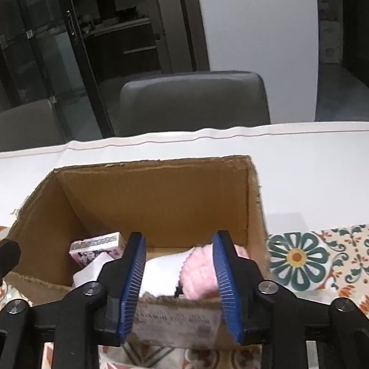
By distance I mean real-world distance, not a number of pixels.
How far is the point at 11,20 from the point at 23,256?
1.748 meters

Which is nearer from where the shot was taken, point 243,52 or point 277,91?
point 243,52

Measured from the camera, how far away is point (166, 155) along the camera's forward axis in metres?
0.523

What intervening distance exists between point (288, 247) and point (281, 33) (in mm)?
1144

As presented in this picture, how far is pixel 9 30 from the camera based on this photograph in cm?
121.2

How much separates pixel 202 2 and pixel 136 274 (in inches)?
50.05

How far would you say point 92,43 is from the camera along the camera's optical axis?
9.488ft

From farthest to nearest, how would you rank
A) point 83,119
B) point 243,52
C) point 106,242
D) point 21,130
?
1. point 83,119
2. point 243,52
3. point 21,130
4. point 106,242

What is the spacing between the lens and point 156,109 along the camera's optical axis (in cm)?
60.5

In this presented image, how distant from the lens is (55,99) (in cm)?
155.2

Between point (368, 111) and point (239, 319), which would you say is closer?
point (239, 319)

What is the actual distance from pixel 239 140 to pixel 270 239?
247 mm

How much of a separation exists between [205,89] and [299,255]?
1.355ft

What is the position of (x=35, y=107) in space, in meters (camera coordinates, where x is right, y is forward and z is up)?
(-0.439, 0.655, 0.224)

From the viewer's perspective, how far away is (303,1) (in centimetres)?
91.6

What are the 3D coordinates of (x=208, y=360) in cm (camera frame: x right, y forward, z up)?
(2.7, 23.3, -18.8)

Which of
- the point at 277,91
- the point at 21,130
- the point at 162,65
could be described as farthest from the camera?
the point at 162,65

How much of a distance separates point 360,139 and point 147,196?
0.463 meters

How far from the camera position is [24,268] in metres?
0.219

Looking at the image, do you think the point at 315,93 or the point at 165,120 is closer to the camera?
the point at 165,120

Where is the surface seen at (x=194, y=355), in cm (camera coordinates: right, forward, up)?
(1.2, 23.9, -18.6)

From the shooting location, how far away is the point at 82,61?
1.344 m

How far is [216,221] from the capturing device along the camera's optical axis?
30.0cm
